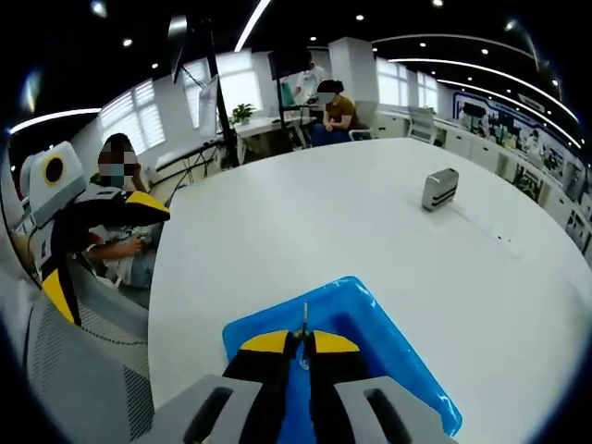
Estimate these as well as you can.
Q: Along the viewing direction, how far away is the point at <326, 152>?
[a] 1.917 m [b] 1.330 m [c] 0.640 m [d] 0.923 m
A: c
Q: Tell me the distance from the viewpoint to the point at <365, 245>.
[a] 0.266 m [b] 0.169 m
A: a
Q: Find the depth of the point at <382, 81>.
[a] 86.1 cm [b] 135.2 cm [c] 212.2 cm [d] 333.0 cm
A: d
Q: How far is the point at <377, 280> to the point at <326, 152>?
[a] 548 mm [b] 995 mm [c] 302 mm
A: a
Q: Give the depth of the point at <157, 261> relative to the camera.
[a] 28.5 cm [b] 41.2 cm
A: a
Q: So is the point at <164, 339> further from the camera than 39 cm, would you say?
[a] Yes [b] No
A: b
